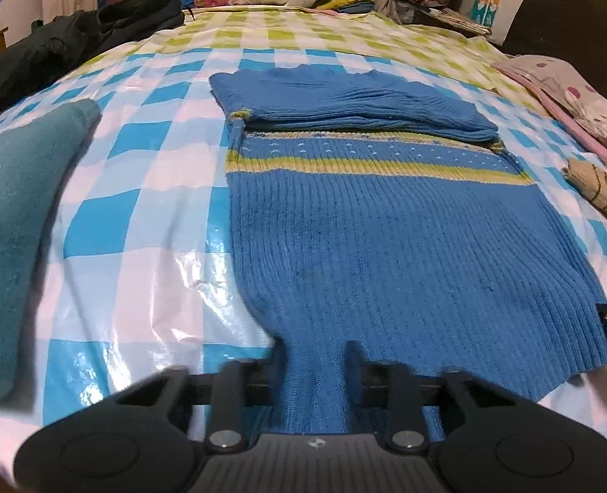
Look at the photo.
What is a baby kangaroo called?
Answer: A joey
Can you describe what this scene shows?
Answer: A blue ribbed knit garment with yellow stripes is laid out on a shiny blue and white checked sheet, with its top part folded over. Other cloth items lie around it, including a black one at the upper left and a teal one on the left. A black gripper reaches in from the bottom of the picture.
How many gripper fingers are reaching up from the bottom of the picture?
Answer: Two
Which object lies further away from the lens, the spot at pixel [446, 107] or the spot at pixel [303, 198]? Use a full sentence.
Answer: Of the pair the spot at pixel [446, 107] and the spot at pixel [303, 198], the one farther out is the spot at pixel [446, 107].
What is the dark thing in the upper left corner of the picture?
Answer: A piece of black fabric, perhaps clothing
Please tell me the depth of the spot at pixel [426, 347] as seen from the camera. I need it in millimetres. Tell me briefly.
Answer: The spot at pixel [426, 347] sits 163 mm from the camera.
